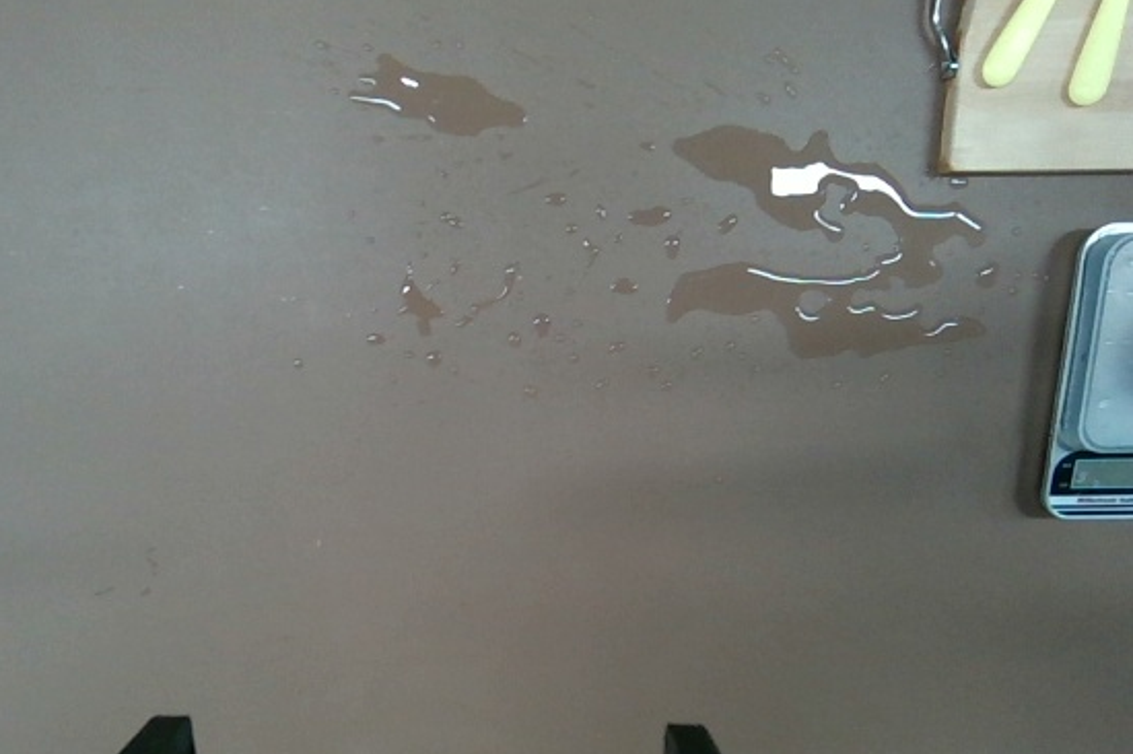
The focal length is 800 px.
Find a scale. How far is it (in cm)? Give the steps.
Position in the image: (1088, 468)
Endpoints: (1087, 240), (1087, 518)
Size in pixels = 518 - 240 = 278 px
True size: about 19.4 cm
Depth = focal length * true size / size in pixels = 800 * 19.4 / 278 = 55.8 cm
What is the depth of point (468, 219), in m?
0.541
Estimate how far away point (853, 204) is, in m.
0.538
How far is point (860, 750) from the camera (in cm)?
63.3
